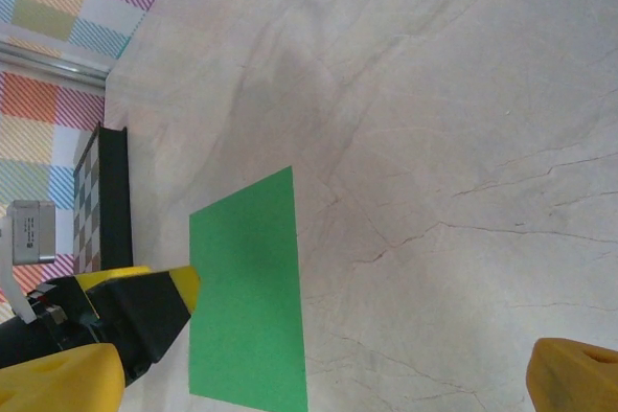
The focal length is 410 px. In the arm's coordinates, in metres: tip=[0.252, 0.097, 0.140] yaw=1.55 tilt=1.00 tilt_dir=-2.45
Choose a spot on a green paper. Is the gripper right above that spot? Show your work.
Green paper: at (246, 330)
Spot straight below the gripper: (537, 333)
Offset right in the picture ≈ -0.242 m
Offset up in the picture ≈ -0.007 m
Picture right, in the arm's axes = (cos(yaw), sin(yaw)) = (cos(1.55), sin(1.55)) = (0.021, 1.000)
Picture up, in the arm's axes = (-sin(yaw), cos(yaw)) = (-1.000, 0.021)
Move = offset right × picture right + offset up × picture up = -0.242 × (0.021, 1.000) + (-0.007) × (-1.000, 0.021) = (0.002, -0.242) m
New position = tip + move = (0.252, 0.097) + (0.002, -0.242) = (0.254, -0.145) m
Length of the move = √(0.002² + (-0.242)²) = 0.242 m
Lined up (within 0.02 m)? 0.242 ≥ 0.02, so no
